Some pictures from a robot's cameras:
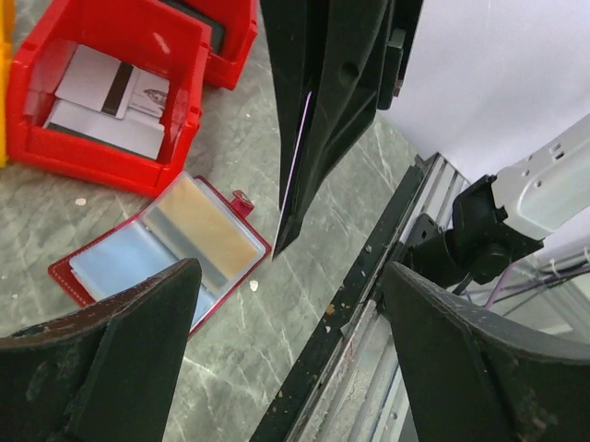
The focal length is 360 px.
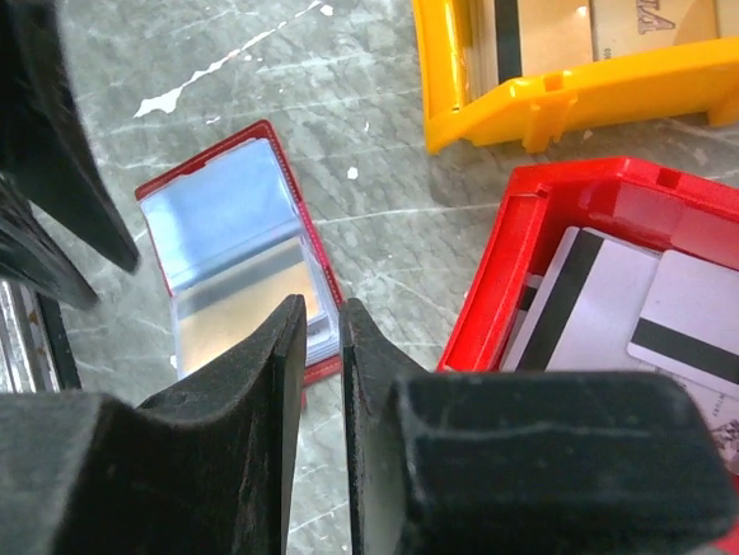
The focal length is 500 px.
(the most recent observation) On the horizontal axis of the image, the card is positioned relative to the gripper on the right.
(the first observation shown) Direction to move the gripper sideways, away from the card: right.
